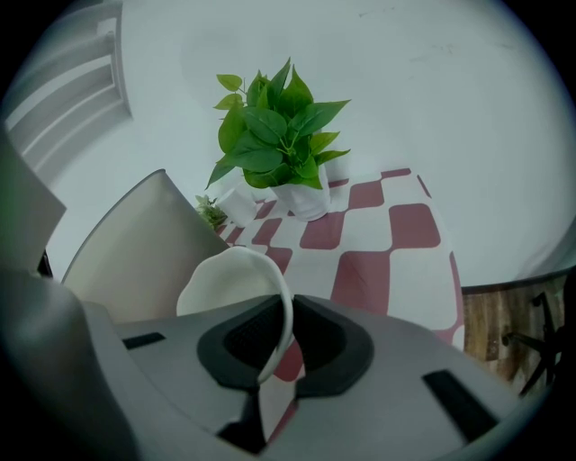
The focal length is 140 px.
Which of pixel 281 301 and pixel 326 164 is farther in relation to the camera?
pixel 326 164

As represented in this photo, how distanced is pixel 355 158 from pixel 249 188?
343 mm

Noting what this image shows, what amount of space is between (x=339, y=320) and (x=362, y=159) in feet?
1.020

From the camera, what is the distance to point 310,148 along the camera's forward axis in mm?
173

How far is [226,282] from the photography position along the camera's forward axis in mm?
132

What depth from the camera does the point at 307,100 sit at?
148mm

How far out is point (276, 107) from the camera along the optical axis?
15.9 cm

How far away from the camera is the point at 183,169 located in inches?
21.64

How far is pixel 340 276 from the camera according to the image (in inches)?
6.09

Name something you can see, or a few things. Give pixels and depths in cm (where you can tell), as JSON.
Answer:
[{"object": "basket wall", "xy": [135, 242]}, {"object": "thin cup wall", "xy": [237, 279], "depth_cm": 13.1}]

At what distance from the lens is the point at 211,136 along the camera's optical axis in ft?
1.169

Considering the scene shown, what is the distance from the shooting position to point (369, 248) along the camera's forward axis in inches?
6.30

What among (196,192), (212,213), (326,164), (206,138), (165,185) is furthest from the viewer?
(196,192)

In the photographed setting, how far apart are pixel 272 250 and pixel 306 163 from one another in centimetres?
16.2

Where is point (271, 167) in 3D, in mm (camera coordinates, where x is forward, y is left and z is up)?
(161, 22, 73)

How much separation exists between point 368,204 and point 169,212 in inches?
13.14

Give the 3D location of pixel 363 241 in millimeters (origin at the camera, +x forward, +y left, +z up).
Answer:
(172, -102, -22)

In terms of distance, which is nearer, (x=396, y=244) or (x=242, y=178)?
(x=396, y=244)
